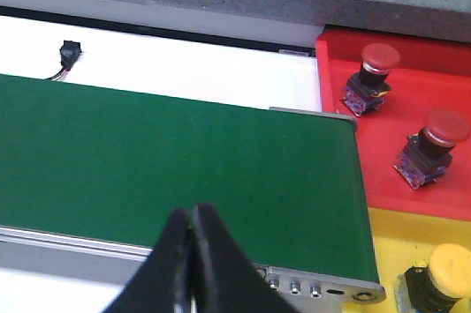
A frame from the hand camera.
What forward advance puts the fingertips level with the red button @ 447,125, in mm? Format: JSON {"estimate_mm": 259}
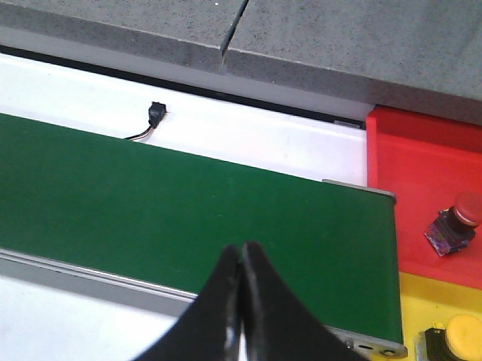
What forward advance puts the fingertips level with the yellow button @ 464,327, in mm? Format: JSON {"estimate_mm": 143}
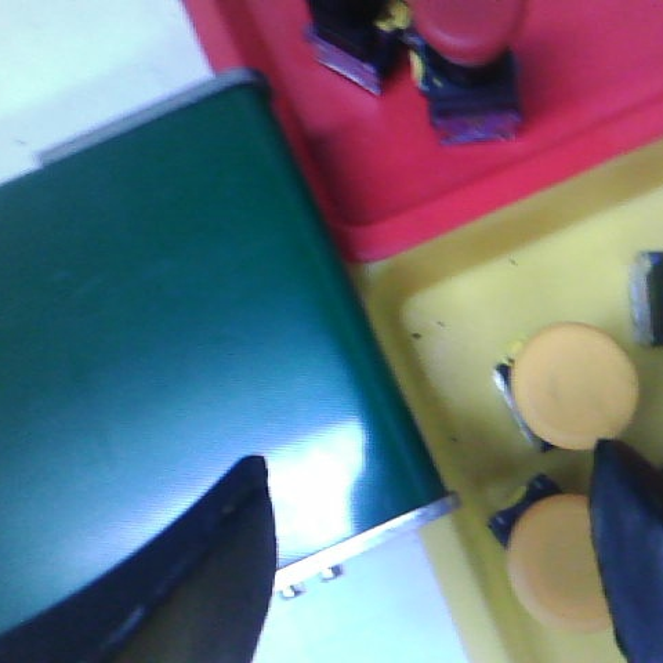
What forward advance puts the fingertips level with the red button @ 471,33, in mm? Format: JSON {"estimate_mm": 146}
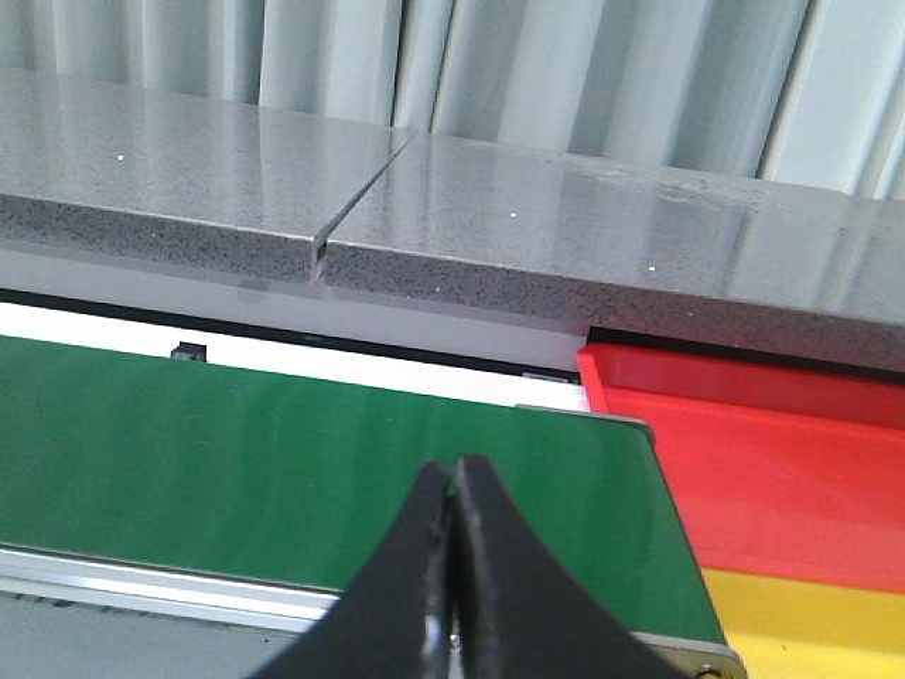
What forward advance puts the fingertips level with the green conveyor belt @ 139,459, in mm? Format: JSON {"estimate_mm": 168}
